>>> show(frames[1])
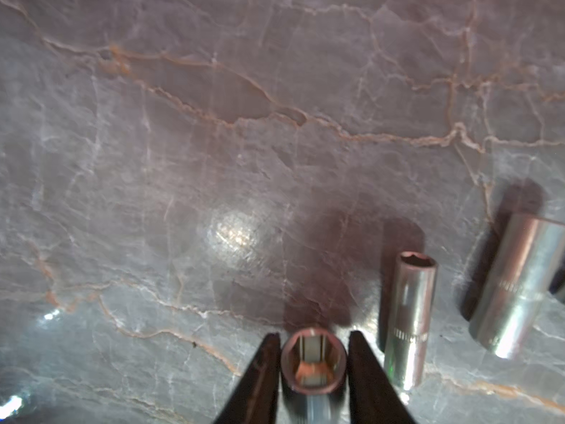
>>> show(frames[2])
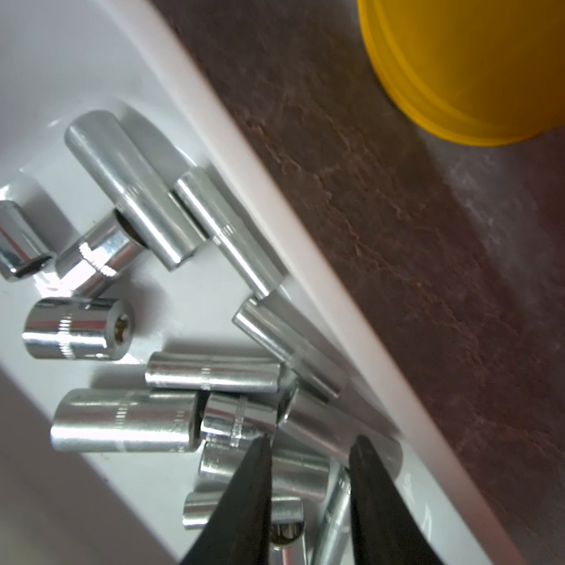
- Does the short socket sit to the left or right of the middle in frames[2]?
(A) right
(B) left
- B
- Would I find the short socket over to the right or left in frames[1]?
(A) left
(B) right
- B
